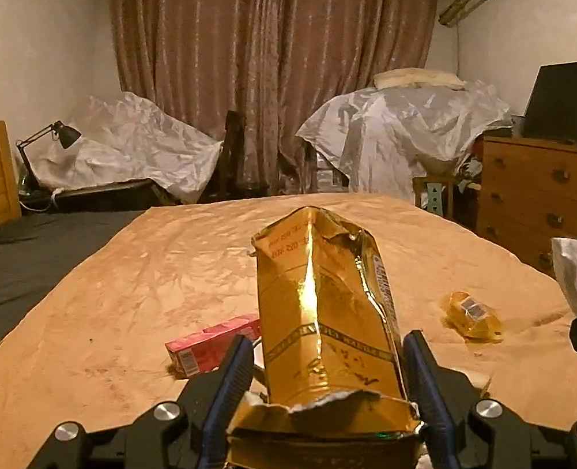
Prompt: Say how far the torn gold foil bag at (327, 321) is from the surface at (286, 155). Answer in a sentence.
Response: Between the torn gold foil bag at (327, 321) and the surface at (286, 155), the distance is 256 centimetres.

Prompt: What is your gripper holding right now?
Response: My gripper is holding a shiny gold foil packet.

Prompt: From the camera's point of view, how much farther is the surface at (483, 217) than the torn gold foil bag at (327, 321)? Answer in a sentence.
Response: From the viewpoint, the surface at (483, 217) is farther than the torn gold foil bag at (327, 321) by approximately 162 centimetres.

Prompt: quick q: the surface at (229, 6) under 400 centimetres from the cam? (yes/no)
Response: Yes

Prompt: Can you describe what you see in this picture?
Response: I see a shiny gold packet in front of a tan-covered surface with a red box and a smaller yellow packet on it, and behind it are brown curtains, plastic-covered items, a desk lamp and a wooden chest of drawers.

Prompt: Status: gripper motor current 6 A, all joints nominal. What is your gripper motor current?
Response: 6 A

